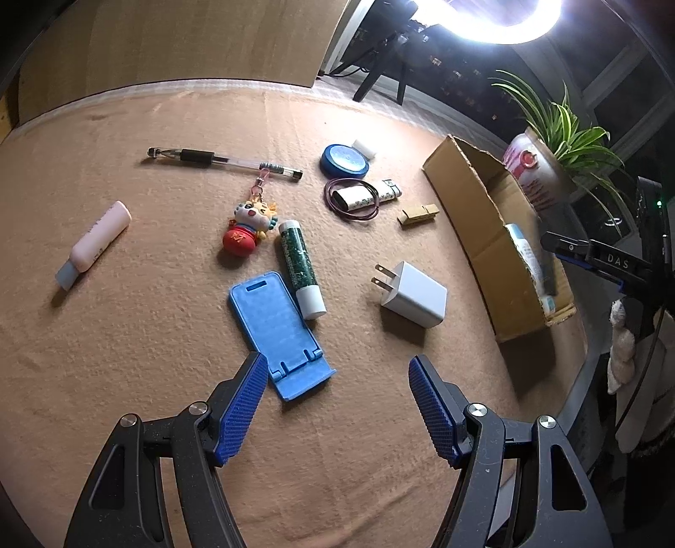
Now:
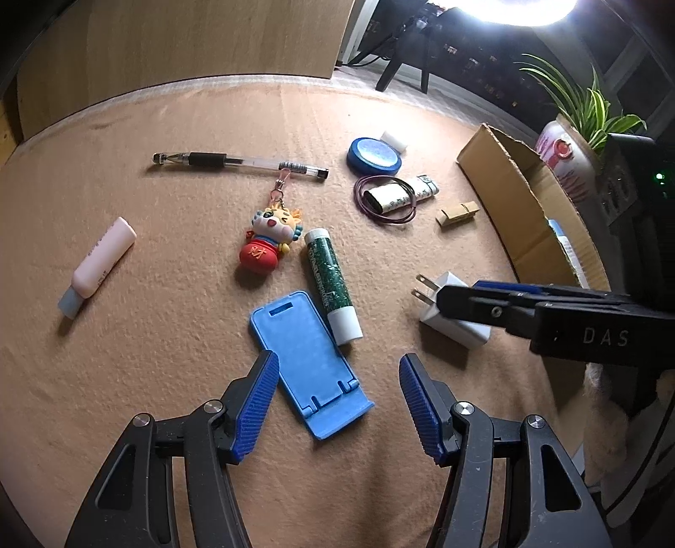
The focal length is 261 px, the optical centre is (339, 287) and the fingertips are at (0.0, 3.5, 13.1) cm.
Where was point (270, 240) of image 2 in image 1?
[250, 227]
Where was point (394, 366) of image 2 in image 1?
[354, 342]
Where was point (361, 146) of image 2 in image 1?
[334, 152]
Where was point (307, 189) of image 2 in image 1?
[283, 187]
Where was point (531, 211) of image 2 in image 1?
[488, 215]
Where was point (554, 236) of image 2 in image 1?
[508, 237]
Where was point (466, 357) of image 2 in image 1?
[423, 337]
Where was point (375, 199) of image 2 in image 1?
[342, 198]
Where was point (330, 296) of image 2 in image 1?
[298, 276]
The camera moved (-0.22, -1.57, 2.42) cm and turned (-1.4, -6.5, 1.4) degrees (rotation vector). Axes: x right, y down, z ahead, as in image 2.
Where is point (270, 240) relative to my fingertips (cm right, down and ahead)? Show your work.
Same point in image 1: (250, 227)
Lens distortion: too large to triangulate
Depth by eye ≈ 14.6 cm
Right of the camera ≈ -4.0 cm
Down from the camera ≈ -2.7 cm
Offset = (right, down, depth) − fingertips = (-4.0, -2.7, 14.6) − (0.0, 3.5, 13.1) = (-4.0, -6.2, 1.5) cm
Is that point where the fingertips would close? no
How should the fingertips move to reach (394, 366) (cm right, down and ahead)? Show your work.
Same point in image 1: (354, 342)
Lens distortion: too large to triangulate
Depth by eye ≈ 15.1 cm
Right of the camera ≈ 3.4 cm
Down from the camera ≈ 4.8 cm
Offset = (right, down, depth) − fingertips = (3.4, 4.8, 15.1) − (0.0, 3.5, 13.1) = (3.4, 1.3, 2.0) cm
Is that point where the fingertips would close? no
